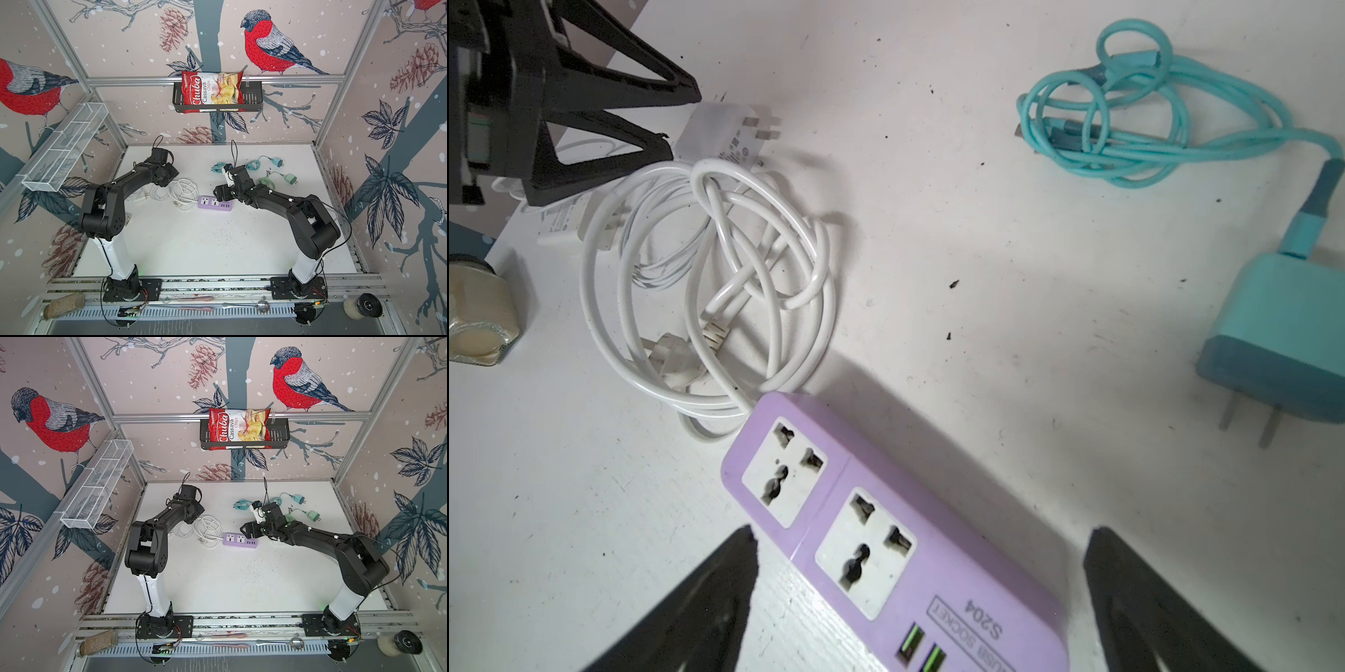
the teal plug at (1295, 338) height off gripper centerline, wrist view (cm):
up by 2.9
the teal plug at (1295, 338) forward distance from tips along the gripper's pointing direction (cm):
5.1
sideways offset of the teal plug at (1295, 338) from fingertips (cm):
right by 12.5
